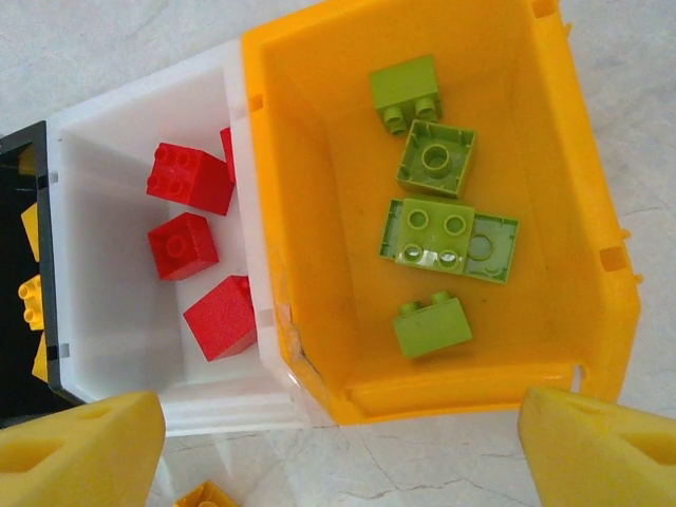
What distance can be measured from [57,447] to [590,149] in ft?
0.518

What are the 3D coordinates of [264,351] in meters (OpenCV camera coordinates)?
(-0.027, 0.038, 0.165)

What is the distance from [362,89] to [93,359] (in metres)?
0.196

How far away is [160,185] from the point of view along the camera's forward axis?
23.4 cm

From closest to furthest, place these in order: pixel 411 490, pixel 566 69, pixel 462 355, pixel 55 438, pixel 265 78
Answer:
pixel 55 438
pixel 566 69
pixel 265 78
pixel 462 355
pixel 411 490

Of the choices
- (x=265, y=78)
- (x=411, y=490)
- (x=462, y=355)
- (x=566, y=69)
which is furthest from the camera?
(x=411, y=490)

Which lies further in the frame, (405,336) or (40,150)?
(40,150)

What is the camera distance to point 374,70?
0.202 metres

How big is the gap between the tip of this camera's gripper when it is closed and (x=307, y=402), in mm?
99

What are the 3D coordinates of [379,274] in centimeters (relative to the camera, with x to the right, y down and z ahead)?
(2.5, 1.0, 22.7)

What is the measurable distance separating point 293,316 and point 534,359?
0.330ft

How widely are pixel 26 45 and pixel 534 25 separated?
1.319ft

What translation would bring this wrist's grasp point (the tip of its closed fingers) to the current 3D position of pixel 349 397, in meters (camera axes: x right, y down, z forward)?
(0.006, 0.028, 0.091)

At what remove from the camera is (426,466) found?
216 millimetres

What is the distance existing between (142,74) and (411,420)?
29.9 centimetres

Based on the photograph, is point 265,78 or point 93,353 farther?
point 93,353

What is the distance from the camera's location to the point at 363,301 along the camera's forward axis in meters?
0.229

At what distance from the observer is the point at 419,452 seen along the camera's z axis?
218mm

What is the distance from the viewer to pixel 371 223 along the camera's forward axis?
23.1 centimetres

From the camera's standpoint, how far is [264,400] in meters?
0.201

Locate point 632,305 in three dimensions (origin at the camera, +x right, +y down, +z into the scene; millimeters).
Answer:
(92, 16, 127)

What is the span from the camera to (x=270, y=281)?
0.544 ft

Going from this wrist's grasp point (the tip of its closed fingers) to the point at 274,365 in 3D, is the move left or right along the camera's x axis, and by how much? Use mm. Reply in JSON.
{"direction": "left", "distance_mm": 25}

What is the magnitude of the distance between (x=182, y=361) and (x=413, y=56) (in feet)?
0.732

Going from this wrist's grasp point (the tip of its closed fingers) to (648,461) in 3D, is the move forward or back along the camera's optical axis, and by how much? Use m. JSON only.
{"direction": "back", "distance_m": 0.033}

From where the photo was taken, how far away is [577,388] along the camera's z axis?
0.163m
